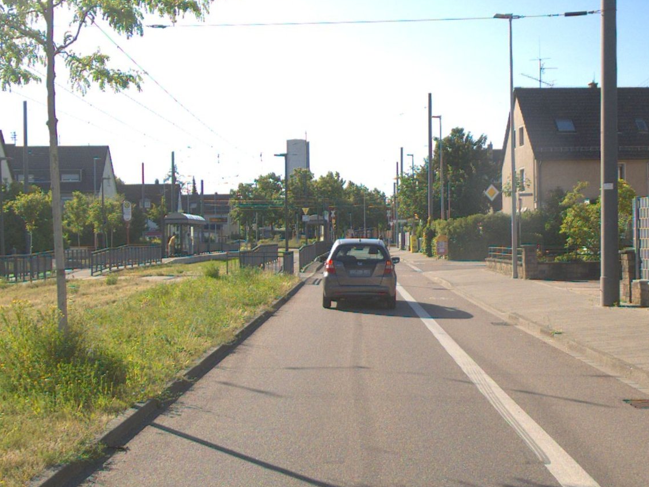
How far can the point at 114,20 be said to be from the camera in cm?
973

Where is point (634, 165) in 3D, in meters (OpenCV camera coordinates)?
(19.27, -4.61, 56.66)

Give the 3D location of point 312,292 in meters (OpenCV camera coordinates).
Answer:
(-0.34, 1.31, 25.99)

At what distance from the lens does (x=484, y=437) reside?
736 centimetres

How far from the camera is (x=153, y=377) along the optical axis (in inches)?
368

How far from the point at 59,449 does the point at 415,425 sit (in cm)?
295

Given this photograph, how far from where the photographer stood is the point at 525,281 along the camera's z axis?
29.0 meters

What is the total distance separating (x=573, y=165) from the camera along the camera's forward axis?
2227 inches

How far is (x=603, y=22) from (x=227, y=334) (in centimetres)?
1051

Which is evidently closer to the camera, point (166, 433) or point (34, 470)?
point (34, 470)

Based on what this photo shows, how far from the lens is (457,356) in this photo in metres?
12.4

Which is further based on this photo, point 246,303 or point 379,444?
point 246,303

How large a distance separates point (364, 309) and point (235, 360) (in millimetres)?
8673

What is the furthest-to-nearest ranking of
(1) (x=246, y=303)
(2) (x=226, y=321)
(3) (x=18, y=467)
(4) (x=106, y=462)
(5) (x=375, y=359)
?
(1) (x=246, y=303) > (2) (x=226, y=321) > (5) (x=375, y=359) > (4) (x=106, y=462) > (3) (x=18, y=467)

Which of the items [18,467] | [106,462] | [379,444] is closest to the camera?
[18,467]

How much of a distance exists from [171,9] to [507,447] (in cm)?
662

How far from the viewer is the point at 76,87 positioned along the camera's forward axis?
10.6 m

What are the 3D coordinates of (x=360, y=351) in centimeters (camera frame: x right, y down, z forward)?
(50, 143, 1290)

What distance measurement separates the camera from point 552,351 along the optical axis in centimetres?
1303

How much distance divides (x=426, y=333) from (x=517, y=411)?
7.11 metres

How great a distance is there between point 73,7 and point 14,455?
5.02 metres

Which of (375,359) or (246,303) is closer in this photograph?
(375,359)

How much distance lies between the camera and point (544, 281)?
28.3 m
